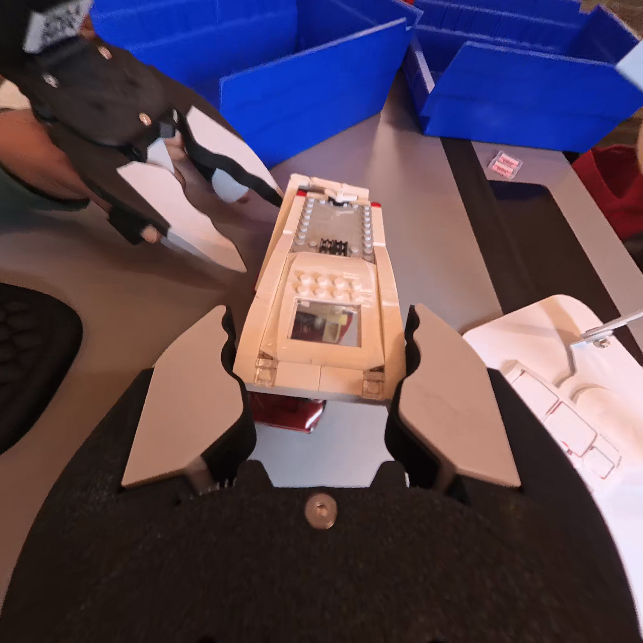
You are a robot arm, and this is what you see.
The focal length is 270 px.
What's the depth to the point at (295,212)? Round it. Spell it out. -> eighteen centimetres
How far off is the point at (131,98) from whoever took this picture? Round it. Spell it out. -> seventeen centimetres
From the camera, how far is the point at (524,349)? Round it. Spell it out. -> twenty-five centimetres
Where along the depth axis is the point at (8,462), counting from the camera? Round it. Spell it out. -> seventeen centimetres
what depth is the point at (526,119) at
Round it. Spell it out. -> thirty-six centimetres
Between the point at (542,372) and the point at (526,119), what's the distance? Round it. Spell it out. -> thirty-five centimetres
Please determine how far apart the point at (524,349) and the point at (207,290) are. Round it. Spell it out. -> twenty-nine centimetres
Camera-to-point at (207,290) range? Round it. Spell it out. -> twenty-four centimetres
